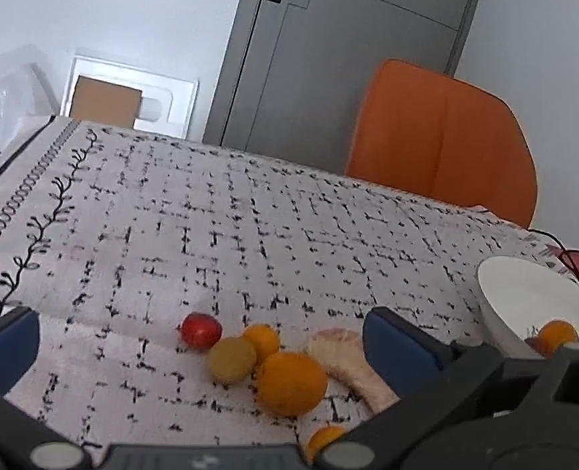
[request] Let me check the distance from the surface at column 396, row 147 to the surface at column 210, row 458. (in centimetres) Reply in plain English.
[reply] The distance of the surface at column 396, row 147 from the surface at column 210, row 458 is about 86 centimetres.
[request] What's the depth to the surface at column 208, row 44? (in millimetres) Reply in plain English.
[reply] Along the camera's viewing axis, the surface at column 208, row 44 is 1653 millimetres out.
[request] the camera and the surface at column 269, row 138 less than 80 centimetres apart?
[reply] No.
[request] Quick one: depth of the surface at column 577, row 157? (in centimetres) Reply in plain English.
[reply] The estimated depth of the surface at column 577, row 157 from the camera is 119 centimetres.
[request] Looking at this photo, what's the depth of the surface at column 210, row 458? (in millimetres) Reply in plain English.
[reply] Relative to the camera, the surface at column 210, row 458 sits at a depth of 61 millimetres.
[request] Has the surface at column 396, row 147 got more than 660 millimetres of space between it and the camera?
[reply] Yes.
